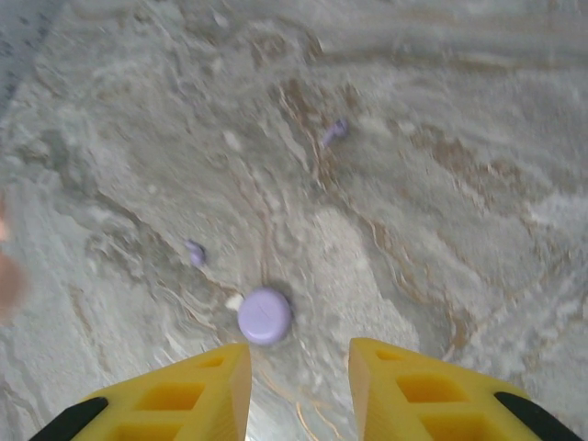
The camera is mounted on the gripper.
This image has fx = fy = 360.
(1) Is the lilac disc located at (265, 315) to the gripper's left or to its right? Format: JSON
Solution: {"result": "left"}
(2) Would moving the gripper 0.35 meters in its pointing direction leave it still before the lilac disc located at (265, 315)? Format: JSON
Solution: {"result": false}
